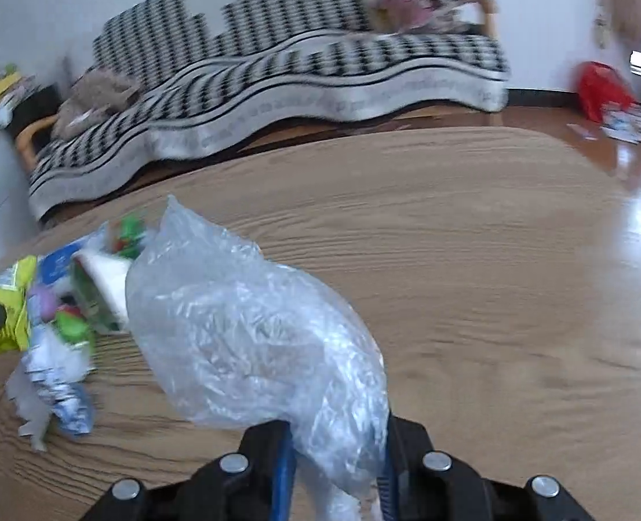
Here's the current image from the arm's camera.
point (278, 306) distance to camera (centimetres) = 9
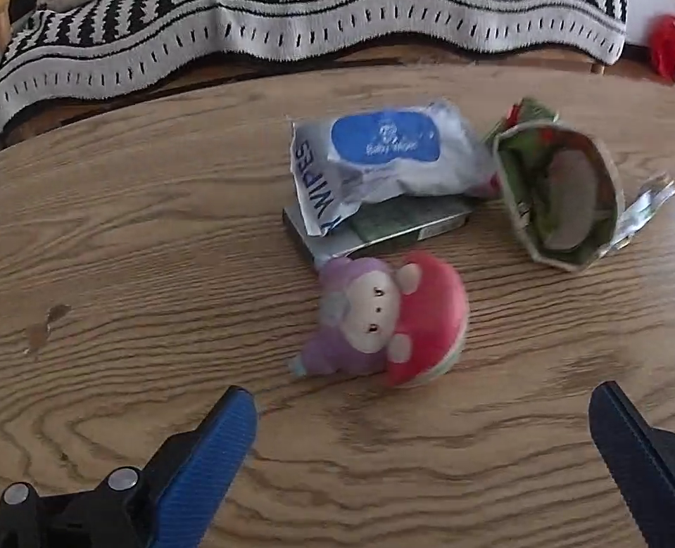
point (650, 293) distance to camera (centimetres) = 22
